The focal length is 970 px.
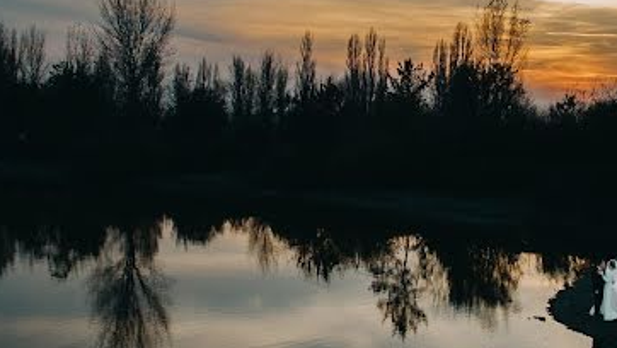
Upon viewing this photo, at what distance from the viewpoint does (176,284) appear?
24.5 metres

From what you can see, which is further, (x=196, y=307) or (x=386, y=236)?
(x=386, y=236)

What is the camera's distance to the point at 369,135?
54.9 metres

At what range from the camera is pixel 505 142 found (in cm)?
4941

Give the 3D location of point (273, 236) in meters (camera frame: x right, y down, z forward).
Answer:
(-1.23, 2.27, 35.59)

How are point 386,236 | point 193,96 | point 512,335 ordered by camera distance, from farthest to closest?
point 193,96
point 386,236
point 512,335

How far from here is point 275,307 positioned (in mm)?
21274

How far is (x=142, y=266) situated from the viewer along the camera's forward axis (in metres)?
27.4

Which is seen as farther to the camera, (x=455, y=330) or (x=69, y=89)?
(x=69, y=89)

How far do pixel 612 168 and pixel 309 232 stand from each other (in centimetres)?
1169

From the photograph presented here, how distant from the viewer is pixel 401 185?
53.5 meters

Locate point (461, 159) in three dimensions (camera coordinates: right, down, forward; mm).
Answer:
(8077, -756, 50511)

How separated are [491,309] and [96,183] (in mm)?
46347

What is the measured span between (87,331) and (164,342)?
1.77 m

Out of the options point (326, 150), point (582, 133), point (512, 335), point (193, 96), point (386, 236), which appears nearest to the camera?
point (512, 335)

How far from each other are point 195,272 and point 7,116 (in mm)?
54496

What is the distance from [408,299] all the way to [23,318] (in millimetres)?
8398

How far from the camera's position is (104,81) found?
255 ft

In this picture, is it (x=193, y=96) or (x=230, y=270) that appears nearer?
(x=230, y=270)

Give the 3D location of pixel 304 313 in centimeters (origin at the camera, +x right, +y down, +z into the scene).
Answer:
(-6, 295, 2063)

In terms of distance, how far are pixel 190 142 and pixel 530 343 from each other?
5176cm

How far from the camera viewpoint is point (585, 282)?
77.2ft

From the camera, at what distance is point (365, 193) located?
5398cm
